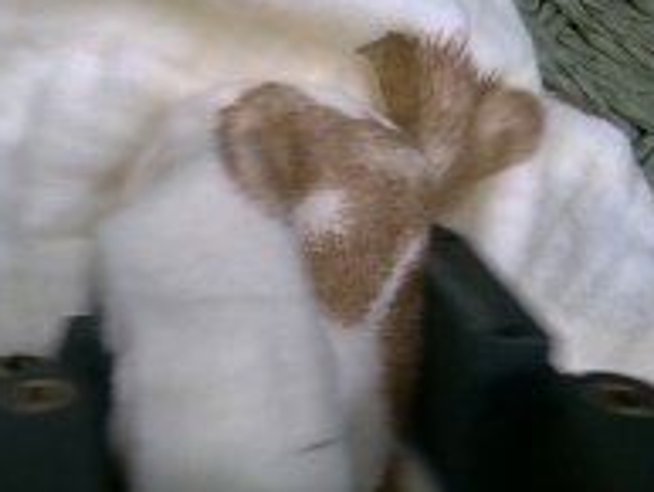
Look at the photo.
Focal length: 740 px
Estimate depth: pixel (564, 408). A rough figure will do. Depth: 7 cm.
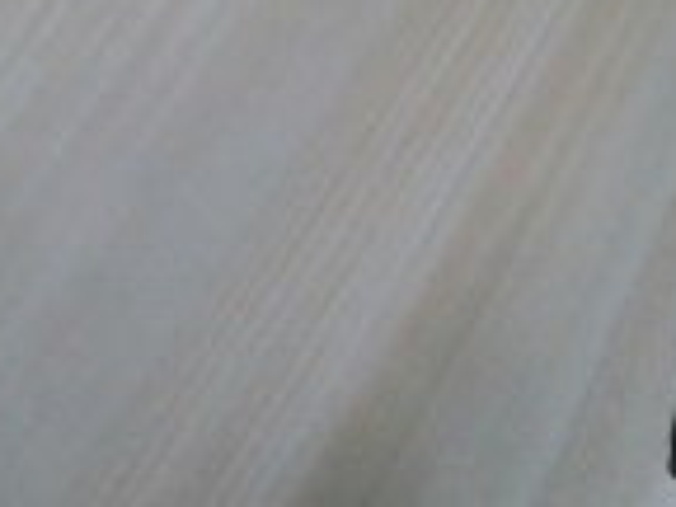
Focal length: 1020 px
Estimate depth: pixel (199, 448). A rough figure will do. Depth: 15 cm.
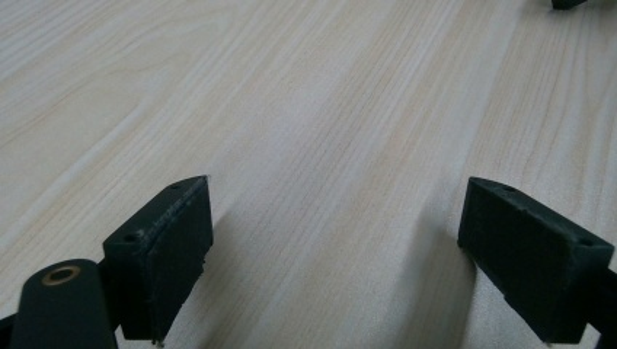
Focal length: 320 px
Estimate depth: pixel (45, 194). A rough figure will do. Depth: 11 cm.
